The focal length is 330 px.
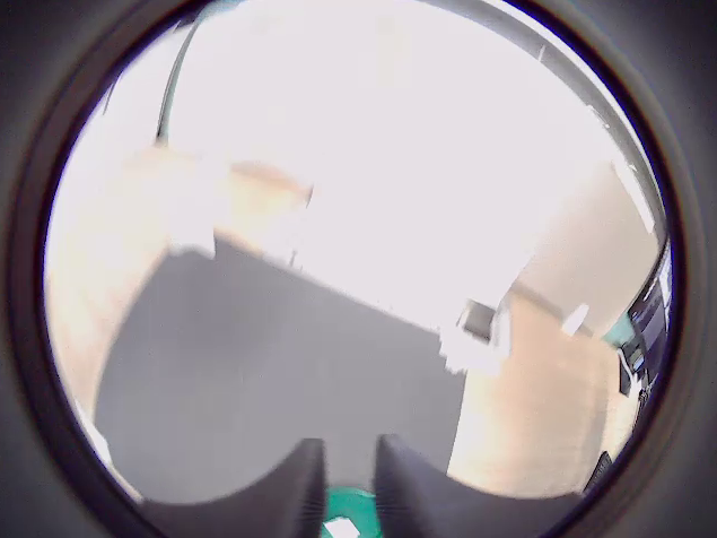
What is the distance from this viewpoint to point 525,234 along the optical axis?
383 millimetres

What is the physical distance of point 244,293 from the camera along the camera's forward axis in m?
0.332

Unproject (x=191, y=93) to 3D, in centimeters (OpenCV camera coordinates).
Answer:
(-28.3, -30.2, 34.9)

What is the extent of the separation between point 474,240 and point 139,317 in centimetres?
43.4

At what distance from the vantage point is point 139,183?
0.386 meters

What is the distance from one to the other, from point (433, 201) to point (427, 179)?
3.3 centimetres

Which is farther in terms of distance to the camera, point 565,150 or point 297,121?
point 297,121

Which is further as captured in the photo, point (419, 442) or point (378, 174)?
point (378, 174)

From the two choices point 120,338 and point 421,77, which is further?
point 421,77

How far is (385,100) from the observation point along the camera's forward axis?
0.320 metres

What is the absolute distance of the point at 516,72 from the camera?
0.229 meters

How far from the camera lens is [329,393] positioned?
0.288 meters

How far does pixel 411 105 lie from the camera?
1.038 feet

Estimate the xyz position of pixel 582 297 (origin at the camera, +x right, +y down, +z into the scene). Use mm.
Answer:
(391, 46, 408)

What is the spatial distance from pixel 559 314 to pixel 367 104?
18.24 inches

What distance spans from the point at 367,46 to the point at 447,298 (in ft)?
1.237

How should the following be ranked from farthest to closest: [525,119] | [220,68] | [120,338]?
[220,68], [525,119], [120,338]

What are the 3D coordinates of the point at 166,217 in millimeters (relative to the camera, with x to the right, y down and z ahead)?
(-273, -76, 361)

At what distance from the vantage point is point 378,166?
0.389 metres

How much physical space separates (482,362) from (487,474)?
0.532 ft

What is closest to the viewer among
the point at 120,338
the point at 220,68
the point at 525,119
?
the point at 120,338

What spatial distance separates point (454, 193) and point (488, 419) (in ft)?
0.940

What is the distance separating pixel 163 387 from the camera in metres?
0.227
